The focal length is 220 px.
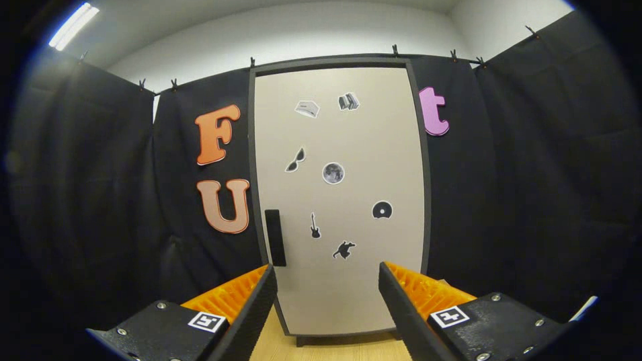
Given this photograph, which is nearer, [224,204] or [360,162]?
[360,162]

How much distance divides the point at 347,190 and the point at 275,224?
0.501ft

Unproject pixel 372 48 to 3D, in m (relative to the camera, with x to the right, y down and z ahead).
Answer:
(0.286, -0.864, 1.016)

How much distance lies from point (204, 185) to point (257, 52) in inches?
36.07

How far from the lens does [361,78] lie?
38.8 cm

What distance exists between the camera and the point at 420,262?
0.391 metres

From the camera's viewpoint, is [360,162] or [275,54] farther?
[275,54]

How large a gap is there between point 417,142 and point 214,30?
161.7 cm

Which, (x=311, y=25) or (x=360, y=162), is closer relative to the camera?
(x=360, y=162)

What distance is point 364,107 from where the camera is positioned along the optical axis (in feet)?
1.284

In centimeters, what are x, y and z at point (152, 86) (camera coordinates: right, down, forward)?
(-119.7, -74.7, 106.8)

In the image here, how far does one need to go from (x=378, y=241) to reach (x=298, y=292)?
21.2 centimetres

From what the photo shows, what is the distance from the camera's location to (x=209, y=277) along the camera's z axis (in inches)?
39.42

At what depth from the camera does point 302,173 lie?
1.333 ft

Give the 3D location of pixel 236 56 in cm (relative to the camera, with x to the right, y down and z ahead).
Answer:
(-51.4, -84.1, 104.8)

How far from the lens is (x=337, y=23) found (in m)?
1.023

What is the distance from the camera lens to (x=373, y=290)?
15.98 inches

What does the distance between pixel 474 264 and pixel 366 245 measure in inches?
40.09

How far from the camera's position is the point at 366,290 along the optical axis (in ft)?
1.336

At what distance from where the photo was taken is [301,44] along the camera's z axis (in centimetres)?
103.3

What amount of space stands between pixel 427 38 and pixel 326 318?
1.661 m
